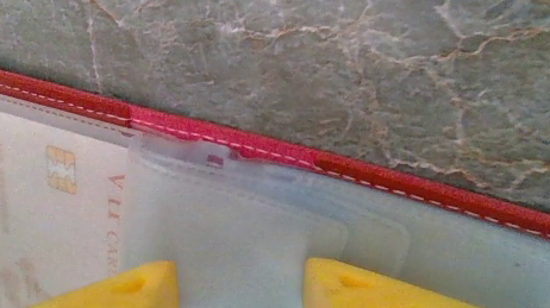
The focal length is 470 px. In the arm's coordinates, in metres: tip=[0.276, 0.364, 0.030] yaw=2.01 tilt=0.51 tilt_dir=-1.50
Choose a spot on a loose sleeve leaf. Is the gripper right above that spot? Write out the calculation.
Loose sleeve leaf: pixel (244, 239)
Going straight down, the gripper lands at: (243, 273)
Offset right in the picture ≈ -0.001 m
Offset up in the picture ≈ 0.008 m
Picture right, in the arm's axes = (cos(yaw), sin(yaw)) = (cos(2.01), sin(2.01)) = (-0.425, 0.905)
Picture up, in the arm's axes = (-sin(yaw), cos(yaw)) = (-0.905, -0.425)
Move = offset right * picture right + offset up * picture up = -0.001 * (-0.425, 0.905) + 0.008 * (-0.905, -0.425) = (-0.007, -0.004) m
New position = tip + move = (0.276, 0.364) + (-0.007, -0.004) = (0.269, 0.360) m
Distance to move = sqrt((-0.007)^2 + (-0.004)^2) = 0.008 m
Lined up (within 0.02 m)? 0.008 < 0.02, so yes
